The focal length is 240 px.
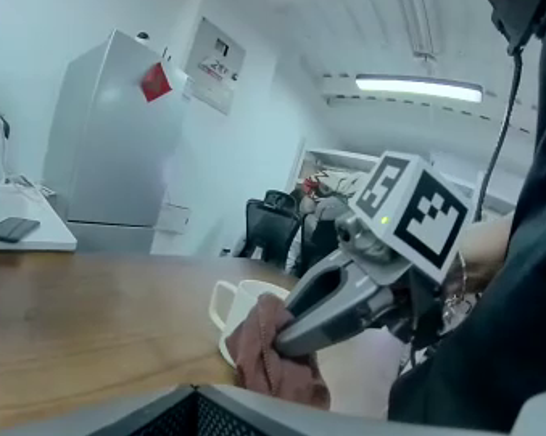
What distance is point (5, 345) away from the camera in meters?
0.119

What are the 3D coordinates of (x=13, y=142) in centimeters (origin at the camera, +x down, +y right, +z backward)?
(-47.8, -126.7, -78.2)

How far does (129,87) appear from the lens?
34.38 inches

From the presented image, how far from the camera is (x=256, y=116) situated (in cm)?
213.3

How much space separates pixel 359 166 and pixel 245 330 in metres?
2.986

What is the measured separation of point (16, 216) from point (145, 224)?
72.9cm

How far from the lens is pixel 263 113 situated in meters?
2.197

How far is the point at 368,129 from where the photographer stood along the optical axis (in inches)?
130.78

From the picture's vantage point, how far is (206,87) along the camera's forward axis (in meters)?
1.622

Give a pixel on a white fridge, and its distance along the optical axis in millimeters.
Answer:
[119, 142], 896 millimeters

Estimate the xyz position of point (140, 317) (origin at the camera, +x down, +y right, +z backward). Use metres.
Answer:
(0.140, -0.179, -0.285)

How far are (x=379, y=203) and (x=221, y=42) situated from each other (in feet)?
6.413

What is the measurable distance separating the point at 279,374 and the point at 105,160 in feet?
3.420

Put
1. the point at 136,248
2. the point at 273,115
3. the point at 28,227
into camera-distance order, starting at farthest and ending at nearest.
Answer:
the point at 273,115
the point at 136,248
the point at 28,227

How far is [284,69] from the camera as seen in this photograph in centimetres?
238.6

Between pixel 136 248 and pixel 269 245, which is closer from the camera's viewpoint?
pixel 136 248

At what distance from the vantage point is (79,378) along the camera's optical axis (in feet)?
0.466

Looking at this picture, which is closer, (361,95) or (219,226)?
(219,226)
